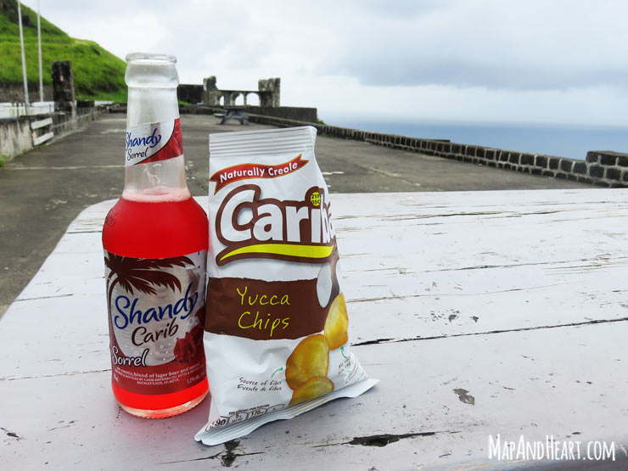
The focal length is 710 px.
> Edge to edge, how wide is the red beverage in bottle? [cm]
around 5.9 cm
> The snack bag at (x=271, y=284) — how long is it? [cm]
around 17.2 cm
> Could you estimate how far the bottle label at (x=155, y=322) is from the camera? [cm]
around 41.5 cm
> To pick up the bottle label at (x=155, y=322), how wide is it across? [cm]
around 5.5 cm
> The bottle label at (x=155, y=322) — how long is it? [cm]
around 8.0 cm
